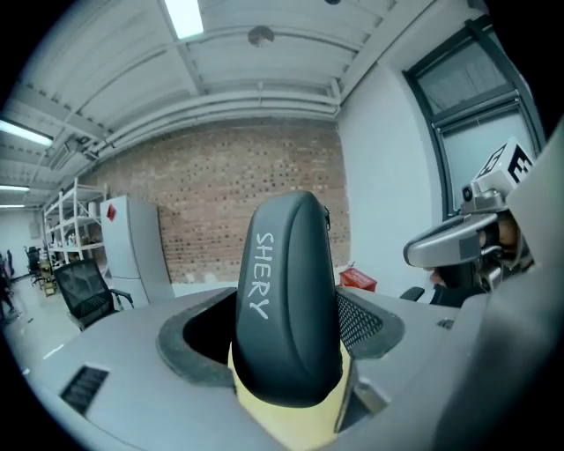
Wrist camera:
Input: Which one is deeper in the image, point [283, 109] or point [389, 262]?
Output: Point [283, 109] is more distant.
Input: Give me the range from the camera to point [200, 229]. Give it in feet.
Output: 4.9 feet from the camera.
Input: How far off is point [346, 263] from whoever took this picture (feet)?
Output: Maybe 6.2 feet.
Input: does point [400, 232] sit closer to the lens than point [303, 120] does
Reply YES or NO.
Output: YES
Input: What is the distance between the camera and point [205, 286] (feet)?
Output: Around 5.1 feet.
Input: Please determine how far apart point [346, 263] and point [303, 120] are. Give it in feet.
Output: Roughly 7.4 feet.
